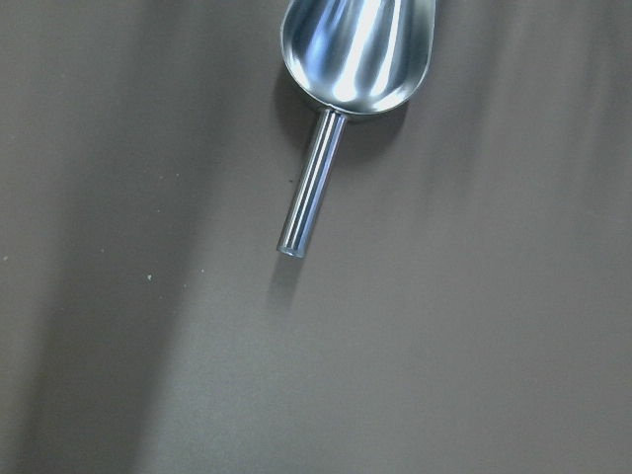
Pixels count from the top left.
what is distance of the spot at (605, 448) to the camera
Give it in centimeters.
36.3 cm or so.
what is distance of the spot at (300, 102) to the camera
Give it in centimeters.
32.9 cm or so.
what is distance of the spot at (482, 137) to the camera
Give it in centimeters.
34.2 cm or so.
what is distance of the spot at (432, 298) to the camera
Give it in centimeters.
34.5 cm or so.
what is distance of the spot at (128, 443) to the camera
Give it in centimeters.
32.9 cm or so.
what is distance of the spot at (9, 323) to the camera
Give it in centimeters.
31.8 cm or so.
